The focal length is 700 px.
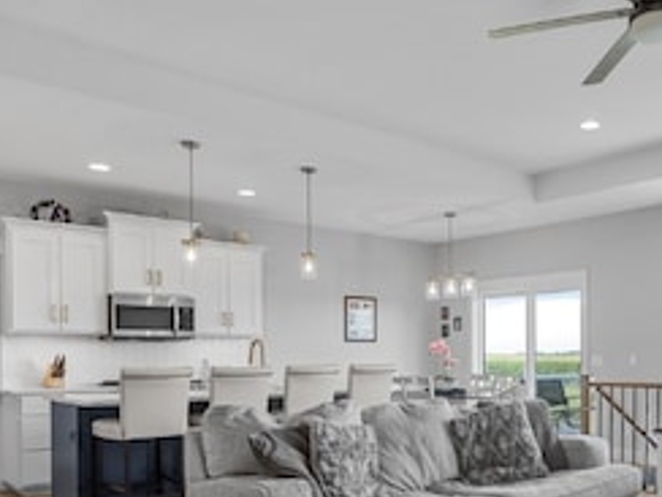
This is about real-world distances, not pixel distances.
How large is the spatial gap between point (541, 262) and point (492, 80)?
3.94 meters

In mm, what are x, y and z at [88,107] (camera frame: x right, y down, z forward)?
(-1349, -791, 4992)

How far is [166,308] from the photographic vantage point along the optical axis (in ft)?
24.3

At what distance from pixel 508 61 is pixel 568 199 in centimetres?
267

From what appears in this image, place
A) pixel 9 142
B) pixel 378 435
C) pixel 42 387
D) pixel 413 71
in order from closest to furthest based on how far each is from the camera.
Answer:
pixel 378 435
pixel 413 71
pixel 9 142
pixel 42 387

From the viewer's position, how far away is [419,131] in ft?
18.8

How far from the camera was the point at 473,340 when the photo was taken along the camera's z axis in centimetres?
908

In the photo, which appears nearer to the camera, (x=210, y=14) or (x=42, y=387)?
(x=210, y=14)

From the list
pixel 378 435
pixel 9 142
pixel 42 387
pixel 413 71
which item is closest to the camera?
pixel 378 435

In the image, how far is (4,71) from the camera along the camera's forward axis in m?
4.49

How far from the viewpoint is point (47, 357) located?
7.28 m

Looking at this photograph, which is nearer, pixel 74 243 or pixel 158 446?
pixel 158 446

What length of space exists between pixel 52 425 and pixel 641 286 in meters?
5.26

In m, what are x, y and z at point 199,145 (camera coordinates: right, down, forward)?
(-0.85, -0.70, 5.78)

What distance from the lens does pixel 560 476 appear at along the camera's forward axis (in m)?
3.75

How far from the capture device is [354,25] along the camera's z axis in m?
4.03

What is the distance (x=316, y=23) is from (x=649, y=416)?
4.69 m

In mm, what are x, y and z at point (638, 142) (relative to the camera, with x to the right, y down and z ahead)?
(2568, -895, 5615)

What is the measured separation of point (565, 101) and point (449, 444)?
251 centimetres

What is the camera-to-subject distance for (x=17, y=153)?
637 cm

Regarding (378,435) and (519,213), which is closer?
(378,435)

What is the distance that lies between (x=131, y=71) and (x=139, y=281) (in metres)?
2.98

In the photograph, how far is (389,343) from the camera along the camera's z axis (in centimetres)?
944
